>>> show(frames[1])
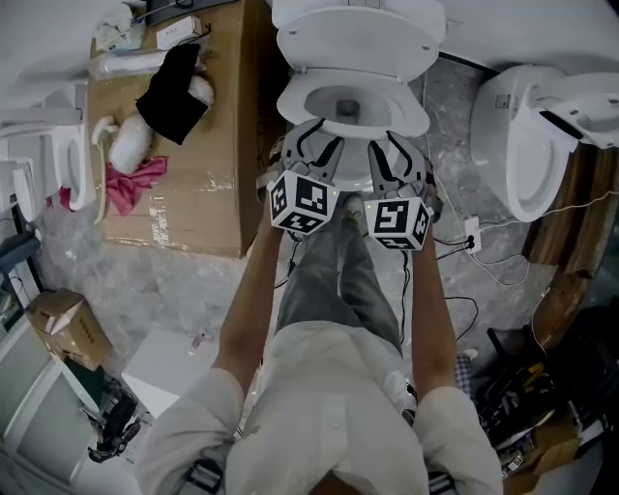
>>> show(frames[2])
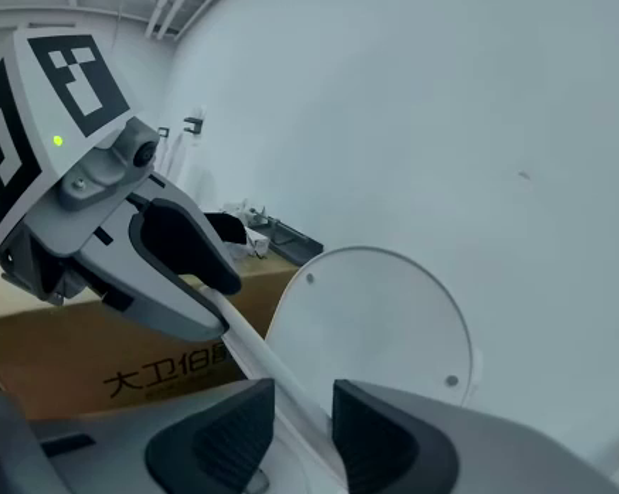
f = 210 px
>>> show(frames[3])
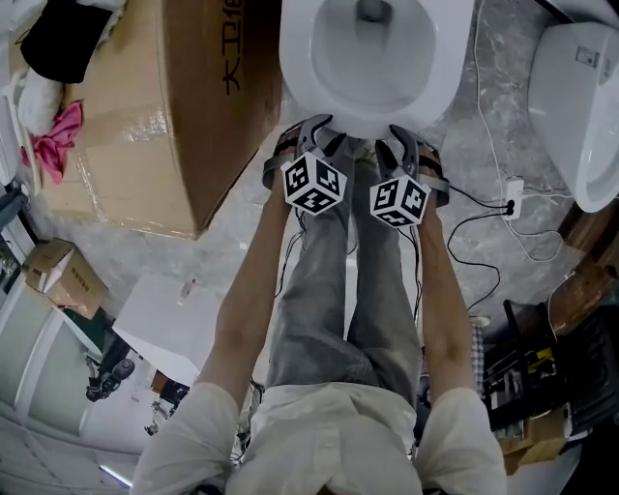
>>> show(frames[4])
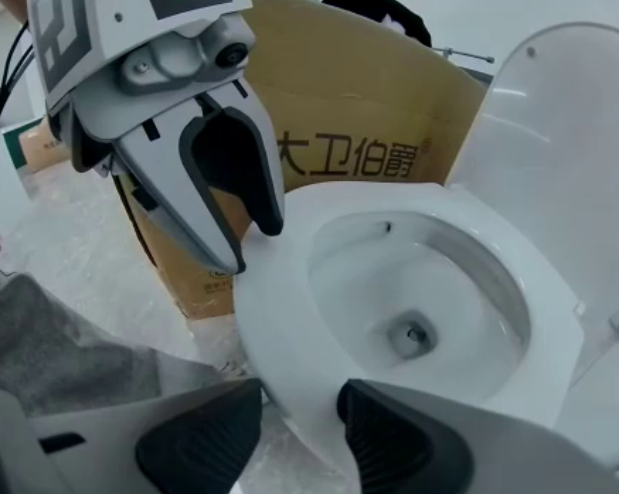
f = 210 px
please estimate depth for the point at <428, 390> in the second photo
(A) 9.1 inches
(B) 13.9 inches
(A)
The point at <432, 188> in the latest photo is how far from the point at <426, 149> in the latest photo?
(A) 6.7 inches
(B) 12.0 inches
(A)
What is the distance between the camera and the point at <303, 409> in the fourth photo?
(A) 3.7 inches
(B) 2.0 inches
(A)
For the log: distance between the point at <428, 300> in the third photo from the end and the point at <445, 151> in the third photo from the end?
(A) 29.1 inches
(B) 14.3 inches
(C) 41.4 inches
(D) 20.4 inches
(B)
